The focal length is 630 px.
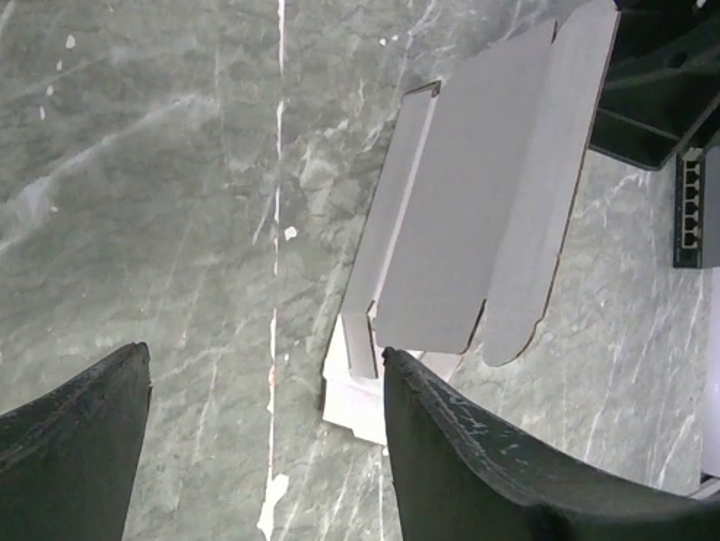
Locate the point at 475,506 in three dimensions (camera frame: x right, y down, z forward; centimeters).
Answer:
(1.4, 2.9, 7.7)

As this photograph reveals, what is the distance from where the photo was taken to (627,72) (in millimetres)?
313

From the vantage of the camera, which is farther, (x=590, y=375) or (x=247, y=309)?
(x=590, y=375)

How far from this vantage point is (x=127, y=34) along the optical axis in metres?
0.245

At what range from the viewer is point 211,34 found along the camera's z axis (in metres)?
0.272

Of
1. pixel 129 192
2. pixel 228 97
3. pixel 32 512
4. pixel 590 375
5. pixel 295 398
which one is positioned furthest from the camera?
pixel 590 375

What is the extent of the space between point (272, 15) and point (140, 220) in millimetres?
118

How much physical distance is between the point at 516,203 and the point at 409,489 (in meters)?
0.155

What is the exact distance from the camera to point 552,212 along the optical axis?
230mm

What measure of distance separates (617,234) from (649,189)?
7.4 cm

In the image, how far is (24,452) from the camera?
0.258 feet

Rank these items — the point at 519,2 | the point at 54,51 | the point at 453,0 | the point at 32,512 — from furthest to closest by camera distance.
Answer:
the point at 519,2 > the point at 453,0 > the point at 54,51 > the point at 32,512

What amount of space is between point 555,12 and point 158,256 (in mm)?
359

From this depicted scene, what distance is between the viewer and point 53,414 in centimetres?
9.3

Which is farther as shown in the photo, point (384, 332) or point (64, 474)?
point (384, 332)

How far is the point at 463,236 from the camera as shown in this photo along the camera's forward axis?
26.6 centimetres

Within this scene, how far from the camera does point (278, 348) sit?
0.305 m

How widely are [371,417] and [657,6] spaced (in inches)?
9.94

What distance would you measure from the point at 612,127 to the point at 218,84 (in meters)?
0.204

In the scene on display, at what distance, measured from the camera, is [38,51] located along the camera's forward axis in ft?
0.722

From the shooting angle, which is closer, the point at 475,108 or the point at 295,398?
the point at 475,108

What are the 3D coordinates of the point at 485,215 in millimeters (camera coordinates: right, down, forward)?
(49, -22, 258)

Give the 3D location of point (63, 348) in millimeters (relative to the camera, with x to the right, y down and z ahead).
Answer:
(-114, 30, 230)
